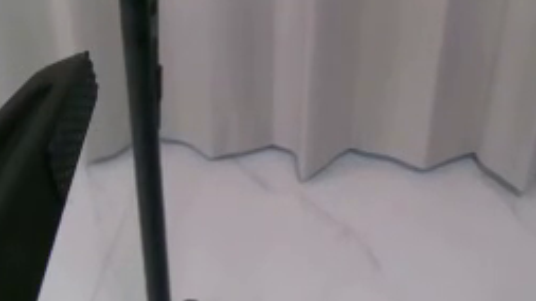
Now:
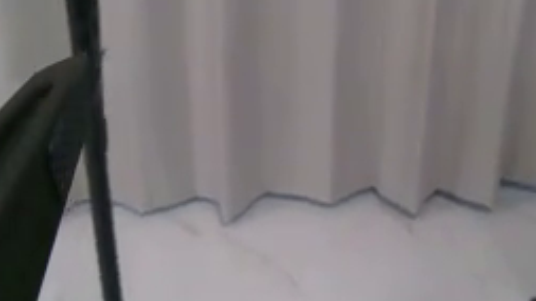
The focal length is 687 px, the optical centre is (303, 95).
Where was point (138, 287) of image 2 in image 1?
[196, 248]
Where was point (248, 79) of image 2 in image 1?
[343, 19]
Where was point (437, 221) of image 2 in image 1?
out of view
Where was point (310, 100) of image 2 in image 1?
[413, 49]
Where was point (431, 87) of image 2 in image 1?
out of view
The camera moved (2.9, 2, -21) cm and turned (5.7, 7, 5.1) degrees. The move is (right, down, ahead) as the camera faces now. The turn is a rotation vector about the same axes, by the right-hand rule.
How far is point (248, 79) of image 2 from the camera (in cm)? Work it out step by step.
In image 1: (343, 19)
Lens distortion: small
Corrected for the turn = (343, 19) rotated by (-5.7, -7, -5.1) degrees = (255, 88)
Disparity in y = 88 - 79 = 9 px, too small to triangulate
Depth by eye ≈ 144.1 cm
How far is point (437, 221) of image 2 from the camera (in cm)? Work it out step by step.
In image 1: out of view, so can't triangulate
Depth by eye ≈ 153.1 cm
